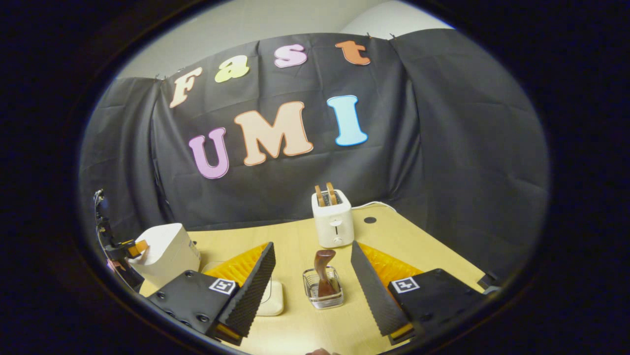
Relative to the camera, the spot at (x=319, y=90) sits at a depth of 74 cm.
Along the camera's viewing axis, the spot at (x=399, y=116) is 71 cm out.
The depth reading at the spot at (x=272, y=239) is 59 cm.
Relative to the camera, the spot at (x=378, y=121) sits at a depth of 73 cm.
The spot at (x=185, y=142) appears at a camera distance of 65 cm.
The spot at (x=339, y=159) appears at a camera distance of 77 cm.
